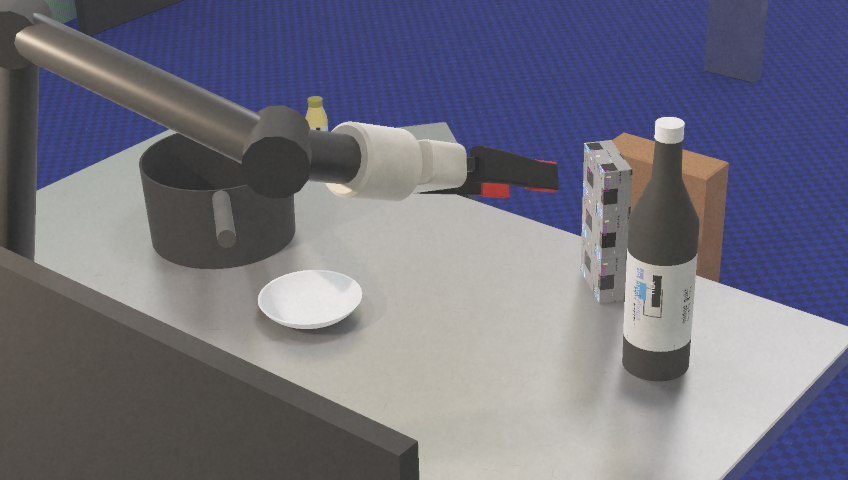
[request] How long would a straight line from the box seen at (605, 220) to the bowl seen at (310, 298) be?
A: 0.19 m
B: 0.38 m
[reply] B: 0.38 m
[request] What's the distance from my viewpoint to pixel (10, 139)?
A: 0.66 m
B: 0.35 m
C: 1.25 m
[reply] C: 1.25 m
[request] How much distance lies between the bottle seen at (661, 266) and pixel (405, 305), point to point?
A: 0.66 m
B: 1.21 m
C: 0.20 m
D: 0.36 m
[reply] D: 0.36 m
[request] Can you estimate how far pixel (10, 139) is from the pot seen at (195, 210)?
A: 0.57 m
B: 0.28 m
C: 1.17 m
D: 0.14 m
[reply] A: 0.57 m
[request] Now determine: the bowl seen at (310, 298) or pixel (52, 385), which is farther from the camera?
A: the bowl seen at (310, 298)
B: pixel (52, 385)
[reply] A: the bowl seen at (310, 298)
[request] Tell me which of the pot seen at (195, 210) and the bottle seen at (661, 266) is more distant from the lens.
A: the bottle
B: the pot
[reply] B: the pot
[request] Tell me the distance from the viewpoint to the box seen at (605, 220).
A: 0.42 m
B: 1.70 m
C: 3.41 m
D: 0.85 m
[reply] B: 1.70 m
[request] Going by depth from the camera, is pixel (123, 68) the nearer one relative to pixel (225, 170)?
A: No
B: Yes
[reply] B: Yes
